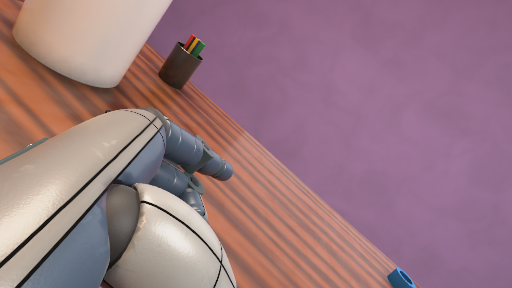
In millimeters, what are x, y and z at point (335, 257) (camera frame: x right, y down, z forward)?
(157, 224, 612)

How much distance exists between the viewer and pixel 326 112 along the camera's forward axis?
10.397 feet

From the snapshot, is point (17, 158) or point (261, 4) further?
point (261, 4)

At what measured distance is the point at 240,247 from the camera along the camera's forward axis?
43.2 cm

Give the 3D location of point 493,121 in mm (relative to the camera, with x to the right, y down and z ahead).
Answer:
(2127, -202, 2780)

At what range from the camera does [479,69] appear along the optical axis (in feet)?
9.043

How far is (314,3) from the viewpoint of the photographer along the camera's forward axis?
3060 mm

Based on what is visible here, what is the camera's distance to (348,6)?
9.777 ft

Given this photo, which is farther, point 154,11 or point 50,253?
point 154,11

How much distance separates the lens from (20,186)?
6.2 centimetres

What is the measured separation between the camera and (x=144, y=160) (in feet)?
0.319

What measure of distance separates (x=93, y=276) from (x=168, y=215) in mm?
22

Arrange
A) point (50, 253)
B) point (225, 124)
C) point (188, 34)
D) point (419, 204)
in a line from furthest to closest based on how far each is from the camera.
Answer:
point (188, 34)
point (419, 204)
point (225, 124)
point (50, 253)

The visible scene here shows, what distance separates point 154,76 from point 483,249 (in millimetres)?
3452

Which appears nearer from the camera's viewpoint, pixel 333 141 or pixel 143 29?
pixel 143 29

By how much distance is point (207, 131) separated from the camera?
694mm

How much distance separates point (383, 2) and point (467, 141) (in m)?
1.502

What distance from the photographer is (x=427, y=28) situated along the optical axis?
9.265ft

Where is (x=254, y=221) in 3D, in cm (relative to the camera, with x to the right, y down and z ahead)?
(-0.2, 12.8, 51.4)

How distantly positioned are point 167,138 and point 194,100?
0.691 meters

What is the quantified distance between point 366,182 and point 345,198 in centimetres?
27.2

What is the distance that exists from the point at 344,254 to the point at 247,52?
9.620 ft

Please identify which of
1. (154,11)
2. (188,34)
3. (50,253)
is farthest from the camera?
(188,34)
